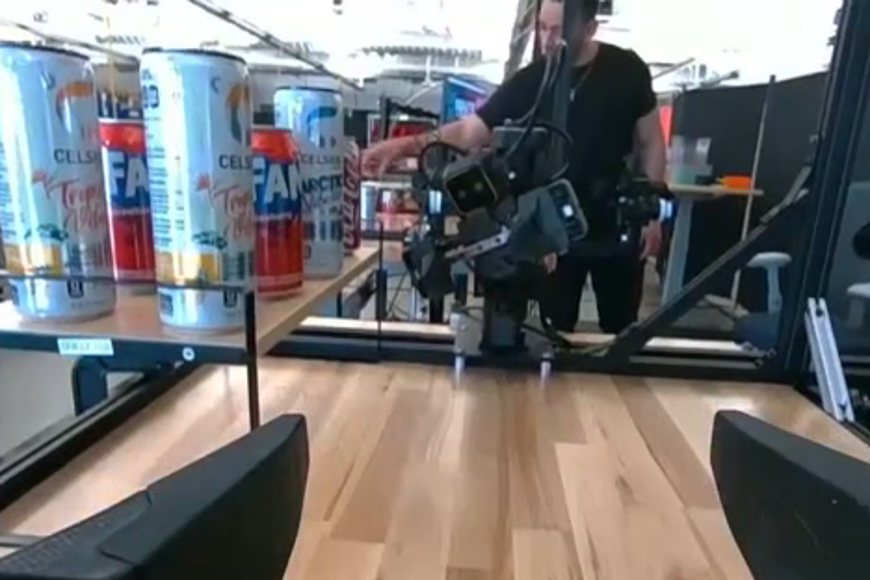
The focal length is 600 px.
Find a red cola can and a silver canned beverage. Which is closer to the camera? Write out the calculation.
Red cola can: at (276, 151), depth ~ 42.4 cm
Silver canned beverage: at (309, 112), depth ~ 52.3 cm
Compare the depths: 42.4 < 52.3
Answer: red cola can
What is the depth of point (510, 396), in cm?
67.9
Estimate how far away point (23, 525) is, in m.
0.411
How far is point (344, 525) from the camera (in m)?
0.431
